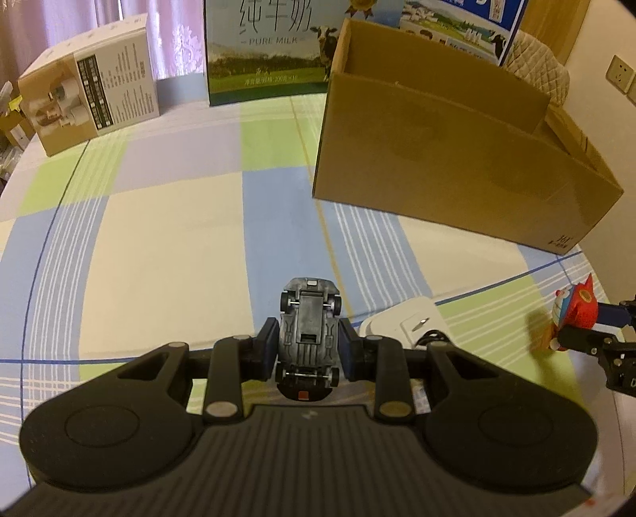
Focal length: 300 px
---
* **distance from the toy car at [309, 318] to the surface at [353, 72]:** 34.5 cm
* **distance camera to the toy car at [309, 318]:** 14.3 cm
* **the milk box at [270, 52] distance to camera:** 31.1 cm
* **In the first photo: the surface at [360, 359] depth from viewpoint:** 10.1 cm
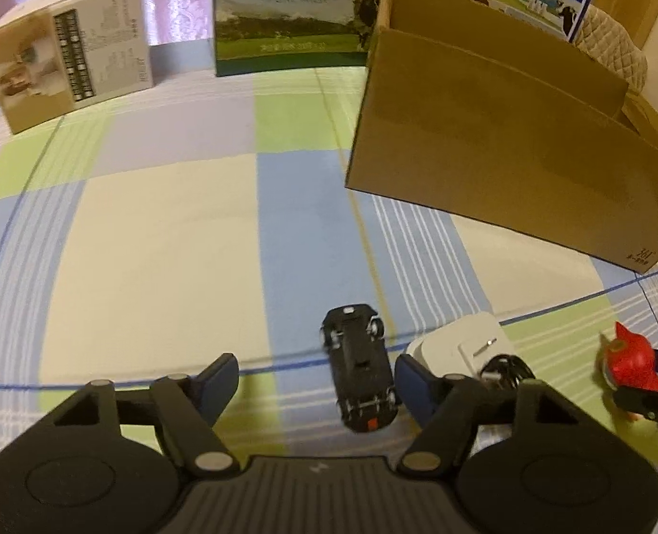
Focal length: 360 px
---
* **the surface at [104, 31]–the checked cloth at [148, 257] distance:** 24.4 cm
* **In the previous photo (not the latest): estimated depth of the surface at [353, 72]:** 34.2 cm
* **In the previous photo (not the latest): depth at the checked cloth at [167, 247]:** 22.9 cm
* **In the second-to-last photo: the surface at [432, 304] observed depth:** 19.8 cm
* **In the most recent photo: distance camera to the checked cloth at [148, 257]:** 20.6 cm
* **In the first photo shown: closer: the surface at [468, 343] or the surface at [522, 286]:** the surface at [468, 343]
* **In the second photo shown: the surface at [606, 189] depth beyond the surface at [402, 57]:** 3.5 cm
